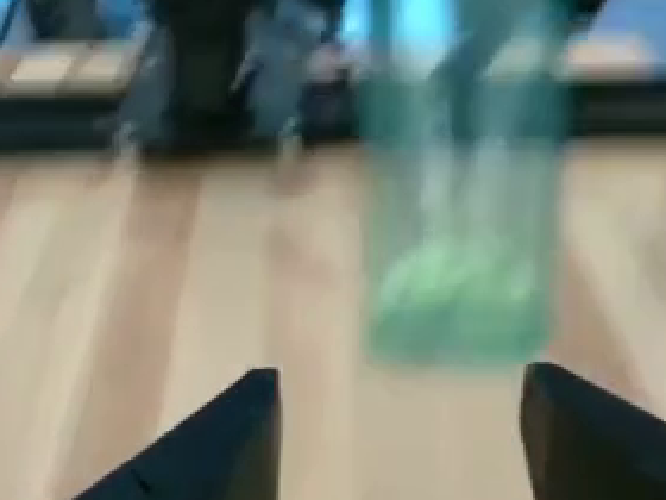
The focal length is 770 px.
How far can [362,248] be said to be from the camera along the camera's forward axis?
1.465 feet

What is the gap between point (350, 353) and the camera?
14.84 inches

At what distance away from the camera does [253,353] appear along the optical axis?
37.7cm

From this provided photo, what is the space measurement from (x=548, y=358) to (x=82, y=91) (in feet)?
1.277

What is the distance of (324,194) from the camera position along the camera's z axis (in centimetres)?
49.3

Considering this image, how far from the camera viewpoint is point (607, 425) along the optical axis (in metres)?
0.083

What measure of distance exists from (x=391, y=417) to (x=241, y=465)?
275mm

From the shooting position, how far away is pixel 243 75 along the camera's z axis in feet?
1.754

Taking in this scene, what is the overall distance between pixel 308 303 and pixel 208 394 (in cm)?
7.8

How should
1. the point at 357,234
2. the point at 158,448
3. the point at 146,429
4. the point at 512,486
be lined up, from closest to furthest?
the point at 158,448 < the point at 512,486 < the point at 146,429 < the point at 357,234

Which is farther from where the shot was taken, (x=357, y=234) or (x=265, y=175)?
(x=265, y=175)

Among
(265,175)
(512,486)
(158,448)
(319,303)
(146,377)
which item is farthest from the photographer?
(265,175)

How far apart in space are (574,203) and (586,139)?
85mm

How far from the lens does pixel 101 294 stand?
0.415 metres

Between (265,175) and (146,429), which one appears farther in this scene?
(265,175)

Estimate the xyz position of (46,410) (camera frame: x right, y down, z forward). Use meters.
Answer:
(-0.130, 0.073, 0.347)

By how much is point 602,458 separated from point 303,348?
30.5 centimetres

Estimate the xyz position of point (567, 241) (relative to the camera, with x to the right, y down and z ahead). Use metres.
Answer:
(0.137, -0.005, 0.452)

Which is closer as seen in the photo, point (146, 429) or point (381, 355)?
point (146, 429)

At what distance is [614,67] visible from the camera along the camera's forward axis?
24.55 inches

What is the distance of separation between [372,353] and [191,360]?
8.8cm

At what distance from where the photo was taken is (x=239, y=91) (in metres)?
0.531

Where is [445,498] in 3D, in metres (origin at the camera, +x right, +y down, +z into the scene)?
(0.046, 0.101, 0.310)
